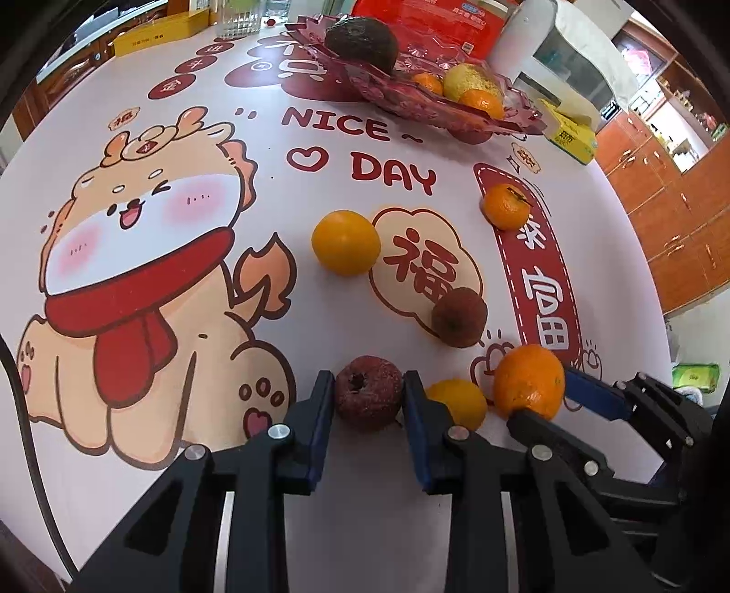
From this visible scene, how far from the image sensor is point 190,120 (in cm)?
16.2

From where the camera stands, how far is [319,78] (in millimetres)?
223

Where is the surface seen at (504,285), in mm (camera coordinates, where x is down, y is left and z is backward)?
(-17, -101, -183)

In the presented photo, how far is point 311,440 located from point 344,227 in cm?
9.3

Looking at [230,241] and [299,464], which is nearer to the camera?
[299,464]

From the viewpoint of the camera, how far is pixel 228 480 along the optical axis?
62 millimetres

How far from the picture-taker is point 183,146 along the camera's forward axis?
0.15 m

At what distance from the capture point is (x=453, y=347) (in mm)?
154

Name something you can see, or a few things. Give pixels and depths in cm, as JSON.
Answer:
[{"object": "wrinkled dark-red fruit", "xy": [368, 393], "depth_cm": 10.7}]

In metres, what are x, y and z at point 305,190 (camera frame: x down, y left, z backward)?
(-0.075, 0.036, -0.163)

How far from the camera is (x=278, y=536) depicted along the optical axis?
46 millimetres

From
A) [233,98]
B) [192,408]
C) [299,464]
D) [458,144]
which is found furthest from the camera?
[458,144]

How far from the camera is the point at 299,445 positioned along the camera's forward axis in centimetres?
7.5

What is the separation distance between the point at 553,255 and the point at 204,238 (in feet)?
0.93

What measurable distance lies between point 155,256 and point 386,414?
0.14 metres

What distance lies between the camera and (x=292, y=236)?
15.0 cm

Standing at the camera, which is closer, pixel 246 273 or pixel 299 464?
pixel 299 464

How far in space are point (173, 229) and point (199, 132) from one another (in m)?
0.10
